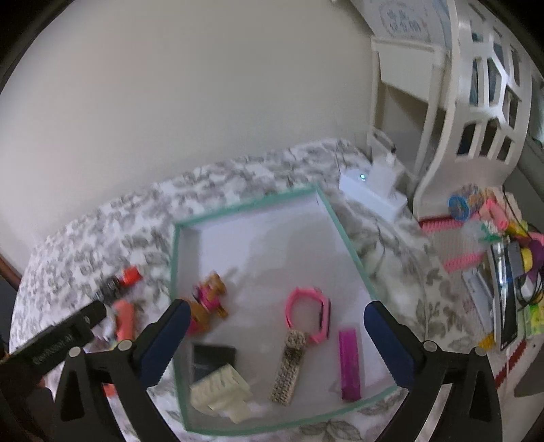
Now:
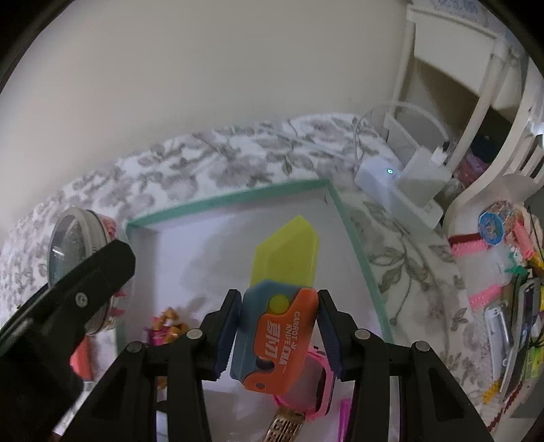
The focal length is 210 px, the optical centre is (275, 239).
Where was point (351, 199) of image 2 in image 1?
[336, 200]
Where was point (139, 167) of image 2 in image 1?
[174, 189]
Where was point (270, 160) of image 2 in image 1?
[277, 179]
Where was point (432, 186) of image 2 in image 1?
[390, 180]
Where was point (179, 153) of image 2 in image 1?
[207, 177]
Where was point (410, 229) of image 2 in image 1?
[382, 215]
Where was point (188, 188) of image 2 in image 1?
[219, 201]
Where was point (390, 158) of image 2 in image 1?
[366, 168]
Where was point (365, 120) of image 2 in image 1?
[348, 142]
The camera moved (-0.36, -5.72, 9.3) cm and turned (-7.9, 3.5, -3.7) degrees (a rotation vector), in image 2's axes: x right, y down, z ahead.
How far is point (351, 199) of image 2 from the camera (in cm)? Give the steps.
In image 1: (336, 200)
Lens distortion: small
Corrected for the turn = (336, 200) rotated by (7.9, -3.5, 3.7) degrees = (328, 174)
Disparity in y = 174 − 199 = -25 px
Pixels from centre = 174 − 239 = -65 px
Depth = (focal length × move down − pixels from centre × move ahead) / disparity = (210 × (-5.72) − (-65) × 9.3) / (-25) = (-1201.2 − (-604.5)) / (-25) = -596.7 / (-25) = 23.9 cm
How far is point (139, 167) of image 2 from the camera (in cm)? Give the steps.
In image 1: (174, 189)
Lens distortion: too large to triangulate
Depth ≈ 28.4 cm
